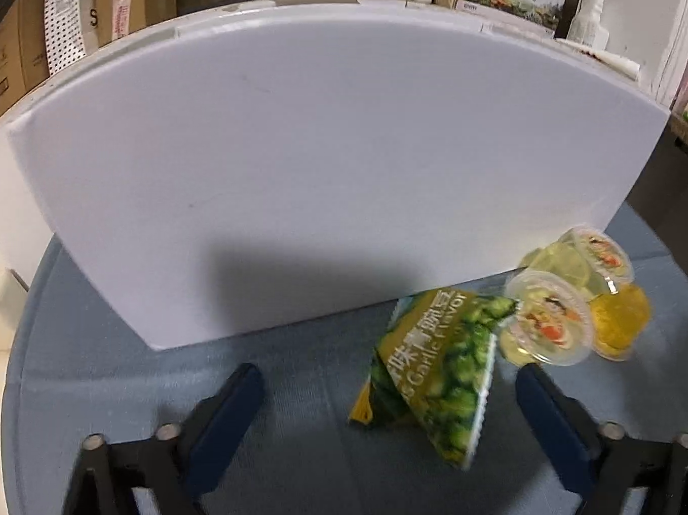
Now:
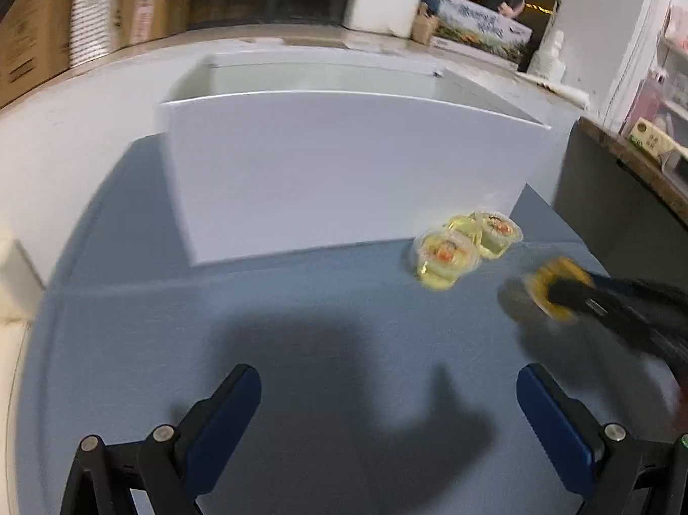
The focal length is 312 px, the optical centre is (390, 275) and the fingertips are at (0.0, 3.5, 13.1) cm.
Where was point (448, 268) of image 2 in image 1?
[559, 351]
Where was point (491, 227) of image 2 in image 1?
[597, 260]
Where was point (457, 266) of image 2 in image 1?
[571, 345]
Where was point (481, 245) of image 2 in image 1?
[588, 291]
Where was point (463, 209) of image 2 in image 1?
[556, 229]
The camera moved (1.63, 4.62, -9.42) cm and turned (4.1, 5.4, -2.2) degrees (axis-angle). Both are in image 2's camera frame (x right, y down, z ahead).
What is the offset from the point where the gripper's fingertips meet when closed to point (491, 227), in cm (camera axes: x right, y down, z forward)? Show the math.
In image 1: (597, 260)
Lens distortion: too large to triangulate
Estimated depth ≈ 24.8 cm
Right of the camera ≈ 8.4 cm
Down from the camera ≈ -4.0 cm
Offset = (right, down, depth) - fingertips = (8.4, -4.0, 24.8) - (0.0, 3.5, 13.1) = (8.4, -7.5, 11.7) cm
Between the fingers? no
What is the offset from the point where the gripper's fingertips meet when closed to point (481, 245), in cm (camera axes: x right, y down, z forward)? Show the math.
In image 1: (588, 291)
Lens distortion: large, but it mostly cancels out here
Without the rotation = (588, 291) rotated by (-4.1, -5.4, 2.2) degrees = (549, 319)
Parallax in y = 319 - 245 = 74 px
Pixels from centre = 319 - 275 = 44 px
Depth = (focal length * move down - pixels from centre * move ahead) / parallax = (312 * 4.62 - 44 * (-9.42)) / 74 = (1441.44 - (-414.48)) / 74 = 1855.92 / 74 = 25.1 cm
Right of the camera ≈ 7.5 cm
Down from the camera ≈ -2.5 cm
Offset = (right, down, depth) - fingertips = (7.5, -2.5, 25.1) - (0.0, 3.5, 13.1) = (7.5, -6.0, 12.0) cm
Between the fingers? no
